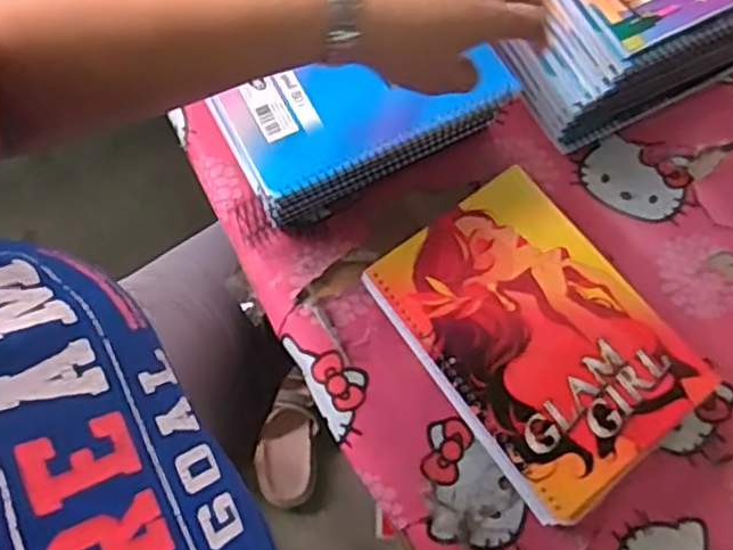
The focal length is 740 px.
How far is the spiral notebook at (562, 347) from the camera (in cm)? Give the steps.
Edge pixels: (422, 229), (641, 460)
True size: about 22.6 cm
Size in the image = sqrt((641 - 422)^2 + (460 - 229)^2) = 318 px
Depth = focal length * true size / size in the image = 740 * 22.6 / 318 = 52.6 cm
